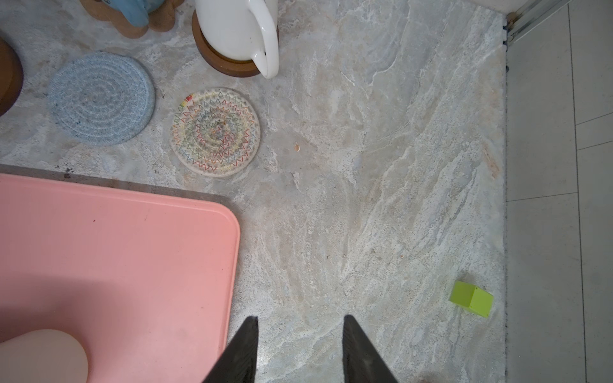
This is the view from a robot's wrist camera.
If I wanted my jaws lined up with the tray seen at 132,232, how far would I slide sideways?
Left 17.9 centimetres
What's the forward offset of the tray seen at 132,232 from the fingertips along the tool axis?
14.3 centimetres
